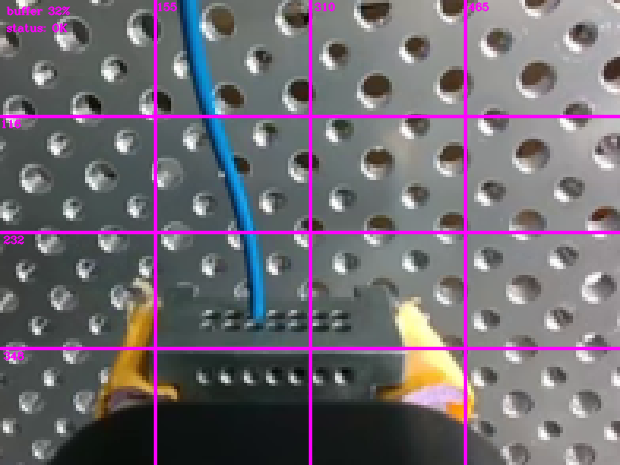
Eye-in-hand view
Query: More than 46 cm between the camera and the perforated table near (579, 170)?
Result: nope
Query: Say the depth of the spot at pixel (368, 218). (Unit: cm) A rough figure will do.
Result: about 20 cm
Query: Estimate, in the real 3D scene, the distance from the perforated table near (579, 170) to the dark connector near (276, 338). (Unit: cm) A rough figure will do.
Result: about 12 cm
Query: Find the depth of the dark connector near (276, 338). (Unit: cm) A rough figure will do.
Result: about 11 cm
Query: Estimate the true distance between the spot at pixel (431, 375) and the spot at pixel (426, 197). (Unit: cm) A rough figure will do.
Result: about 9 cm
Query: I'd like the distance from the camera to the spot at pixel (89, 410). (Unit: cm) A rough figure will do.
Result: about 23 cm
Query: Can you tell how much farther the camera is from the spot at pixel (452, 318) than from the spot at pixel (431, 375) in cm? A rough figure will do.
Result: about 10 cm
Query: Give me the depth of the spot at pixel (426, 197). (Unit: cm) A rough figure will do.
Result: about 20 cm
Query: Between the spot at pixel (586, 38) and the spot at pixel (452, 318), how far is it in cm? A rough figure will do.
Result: about 8 cm
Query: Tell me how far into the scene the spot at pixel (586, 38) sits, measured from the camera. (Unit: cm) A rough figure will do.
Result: about 18 cm
